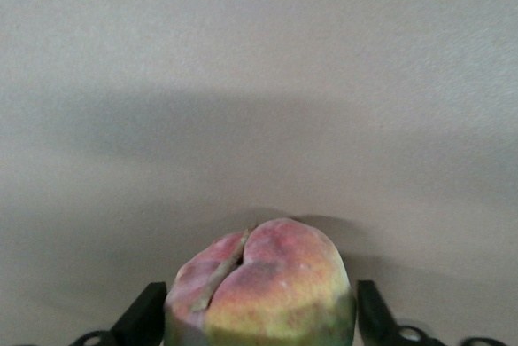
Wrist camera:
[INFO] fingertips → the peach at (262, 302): 2 in
